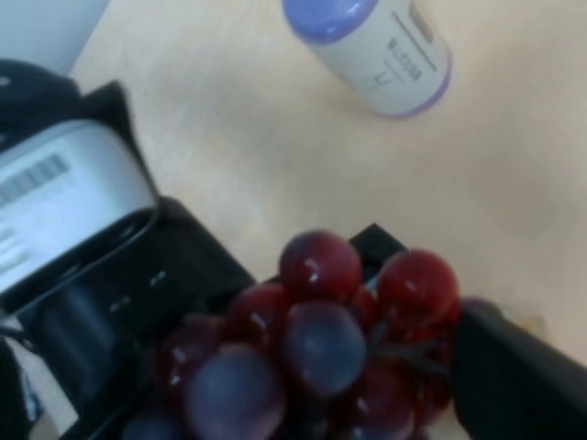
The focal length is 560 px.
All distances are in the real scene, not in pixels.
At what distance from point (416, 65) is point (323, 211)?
9.0 cm

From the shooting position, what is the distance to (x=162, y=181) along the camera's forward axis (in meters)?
0.371

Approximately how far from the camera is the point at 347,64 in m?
0.236

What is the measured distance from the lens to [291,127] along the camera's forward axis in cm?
32.0

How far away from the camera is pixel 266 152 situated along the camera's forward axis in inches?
12.88

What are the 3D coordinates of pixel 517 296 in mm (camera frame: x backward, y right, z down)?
(-251, 97, 29)

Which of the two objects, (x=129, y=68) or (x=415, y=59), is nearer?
(x=415, y=59)

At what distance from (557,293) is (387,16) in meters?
0.136

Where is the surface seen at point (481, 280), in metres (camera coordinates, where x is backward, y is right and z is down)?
(-0.260, 0.084, 0.022)

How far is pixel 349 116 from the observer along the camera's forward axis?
0.988ft

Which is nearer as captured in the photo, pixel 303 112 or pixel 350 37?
pixel 350 37

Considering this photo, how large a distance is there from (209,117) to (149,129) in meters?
0.054

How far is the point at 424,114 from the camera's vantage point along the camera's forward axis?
28.1cm

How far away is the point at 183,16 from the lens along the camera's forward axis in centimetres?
37.3

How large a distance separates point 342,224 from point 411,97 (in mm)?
73

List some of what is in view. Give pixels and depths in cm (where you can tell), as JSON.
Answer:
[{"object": "blue lid", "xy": [332, 16], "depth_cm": 21.3}, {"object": "grapes", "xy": [322, 339]}]

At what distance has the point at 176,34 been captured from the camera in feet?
1.231

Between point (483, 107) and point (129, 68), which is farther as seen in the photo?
point (129, 68)
